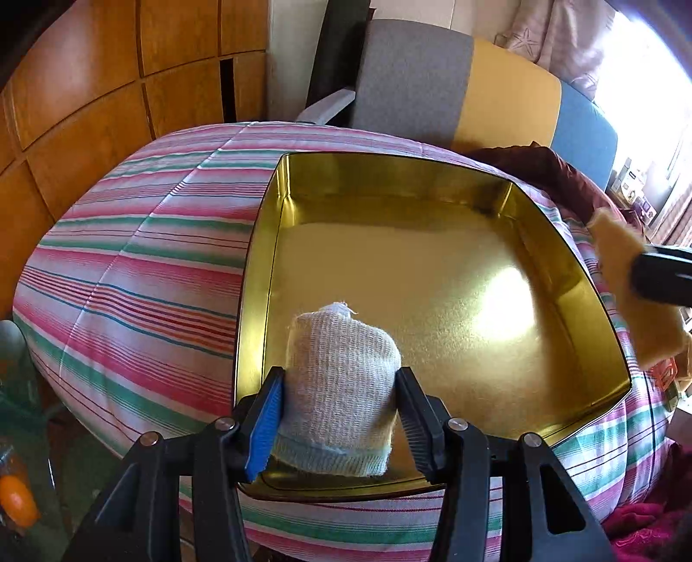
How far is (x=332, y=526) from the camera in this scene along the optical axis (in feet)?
0.358

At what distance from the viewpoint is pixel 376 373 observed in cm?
10.6

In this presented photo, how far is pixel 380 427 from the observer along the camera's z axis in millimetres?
99

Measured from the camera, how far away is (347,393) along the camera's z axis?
0.100 m

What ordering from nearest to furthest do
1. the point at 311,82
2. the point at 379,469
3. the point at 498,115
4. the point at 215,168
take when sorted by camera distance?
the point at 379,469 → the point at 215,168 → the point at 498,115 → the point at 311,82

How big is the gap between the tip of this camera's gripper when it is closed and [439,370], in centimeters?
8.1

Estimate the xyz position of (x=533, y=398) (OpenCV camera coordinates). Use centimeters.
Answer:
(15.2, 7.6, 15.8)

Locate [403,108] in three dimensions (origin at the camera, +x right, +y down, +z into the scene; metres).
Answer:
(0.225, -0.685, 0.740)

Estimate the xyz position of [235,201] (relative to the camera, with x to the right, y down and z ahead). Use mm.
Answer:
(-116, -111, 264)

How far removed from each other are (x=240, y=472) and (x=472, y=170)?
0.333 m

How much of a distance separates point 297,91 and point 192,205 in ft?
3.863

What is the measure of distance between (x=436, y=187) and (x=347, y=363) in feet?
0.836

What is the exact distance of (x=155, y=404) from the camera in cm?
13.7

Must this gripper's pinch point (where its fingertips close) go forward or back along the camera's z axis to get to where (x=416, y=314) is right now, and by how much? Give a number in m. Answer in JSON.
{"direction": "forward", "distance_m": 0.066}

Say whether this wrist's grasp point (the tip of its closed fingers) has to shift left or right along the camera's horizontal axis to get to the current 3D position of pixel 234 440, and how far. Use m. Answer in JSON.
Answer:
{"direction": "left", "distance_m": 0.033}

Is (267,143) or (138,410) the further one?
(267,143)

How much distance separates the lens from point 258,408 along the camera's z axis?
8.4 centimetres

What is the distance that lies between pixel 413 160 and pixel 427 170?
0.022 m

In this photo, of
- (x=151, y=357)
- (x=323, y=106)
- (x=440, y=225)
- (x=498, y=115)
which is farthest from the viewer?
(x=498, y=115)

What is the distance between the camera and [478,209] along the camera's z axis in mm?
288

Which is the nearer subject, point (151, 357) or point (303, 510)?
point (303, 510)

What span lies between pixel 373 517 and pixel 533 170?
61.4 centimetres

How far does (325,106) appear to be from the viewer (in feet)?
1.874

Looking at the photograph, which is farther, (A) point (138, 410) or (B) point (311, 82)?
(B) point (311, 82)

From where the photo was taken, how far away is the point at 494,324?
0.641 feet

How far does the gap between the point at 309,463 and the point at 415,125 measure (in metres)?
1.012

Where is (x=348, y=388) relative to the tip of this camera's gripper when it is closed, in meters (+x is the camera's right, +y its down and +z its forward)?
(0.004, 0.000, -0.029)
